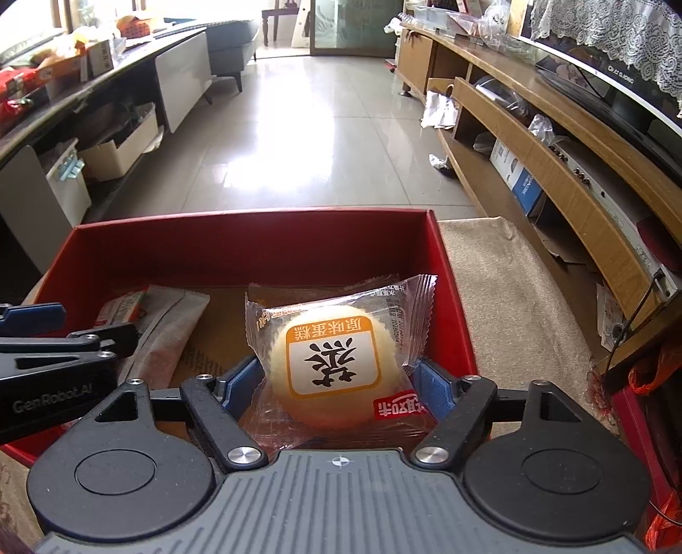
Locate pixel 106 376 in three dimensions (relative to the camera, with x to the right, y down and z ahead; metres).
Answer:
(-0.091, 0.035, 0.096)

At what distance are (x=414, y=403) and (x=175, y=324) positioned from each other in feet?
0.532

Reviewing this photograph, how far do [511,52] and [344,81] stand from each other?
38.92 inches

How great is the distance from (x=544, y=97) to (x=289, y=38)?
294.5 cm

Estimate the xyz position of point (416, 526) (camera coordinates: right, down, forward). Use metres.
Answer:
(0.012, 0.037, 0.038)

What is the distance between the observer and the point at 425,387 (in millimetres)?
103

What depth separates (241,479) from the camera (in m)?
0.048

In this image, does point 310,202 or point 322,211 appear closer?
point 322,211

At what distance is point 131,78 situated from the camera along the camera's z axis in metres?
0.590

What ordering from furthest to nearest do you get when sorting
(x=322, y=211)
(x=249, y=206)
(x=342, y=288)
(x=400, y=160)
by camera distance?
(x=400, y=160)
(x=249, y=206)
(x=342, y=288)
(x=322, y=211)

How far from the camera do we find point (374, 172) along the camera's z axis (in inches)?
33.11

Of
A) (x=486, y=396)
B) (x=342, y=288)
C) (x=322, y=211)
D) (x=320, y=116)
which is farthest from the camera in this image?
(x=320, y=116)

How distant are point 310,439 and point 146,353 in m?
0.131

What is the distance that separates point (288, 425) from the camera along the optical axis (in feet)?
0.359

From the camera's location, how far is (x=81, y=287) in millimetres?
193

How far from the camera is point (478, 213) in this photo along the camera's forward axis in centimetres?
58.0

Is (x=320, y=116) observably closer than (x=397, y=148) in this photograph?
No

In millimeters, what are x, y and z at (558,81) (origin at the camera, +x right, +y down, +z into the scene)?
(475, -452, 461)

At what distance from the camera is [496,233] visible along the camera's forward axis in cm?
28.0

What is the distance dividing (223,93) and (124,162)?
983mm

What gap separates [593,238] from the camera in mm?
307

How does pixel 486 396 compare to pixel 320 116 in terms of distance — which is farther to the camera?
pixel 320 116

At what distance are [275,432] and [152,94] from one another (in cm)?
97.5
